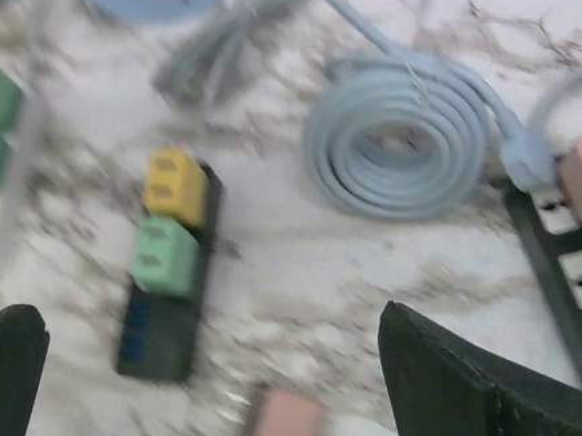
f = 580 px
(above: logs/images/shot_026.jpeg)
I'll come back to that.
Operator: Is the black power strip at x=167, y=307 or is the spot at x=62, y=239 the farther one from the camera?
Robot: The spot at x=62, y=239 is farther.
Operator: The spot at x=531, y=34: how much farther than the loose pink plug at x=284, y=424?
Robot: It's 3.7 inches farther away.
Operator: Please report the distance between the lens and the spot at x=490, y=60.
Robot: It's 17.3 inches away.
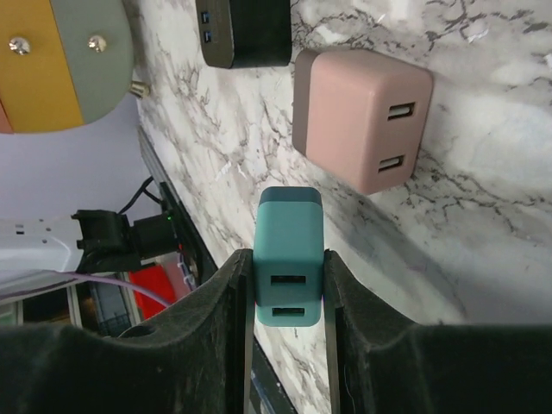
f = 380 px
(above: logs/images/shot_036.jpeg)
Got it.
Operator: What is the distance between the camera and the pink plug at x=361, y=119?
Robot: Somewhere near 4.5 inches.
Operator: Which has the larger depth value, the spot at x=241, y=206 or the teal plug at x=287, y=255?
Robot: My answer is the spot at x=241, y=206.
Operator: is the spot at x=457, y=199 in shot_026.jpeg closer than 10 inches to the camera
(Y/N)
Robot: N
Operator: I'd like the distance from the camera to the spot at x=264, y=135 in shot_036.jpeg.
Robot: Roughly 9.5 inches.
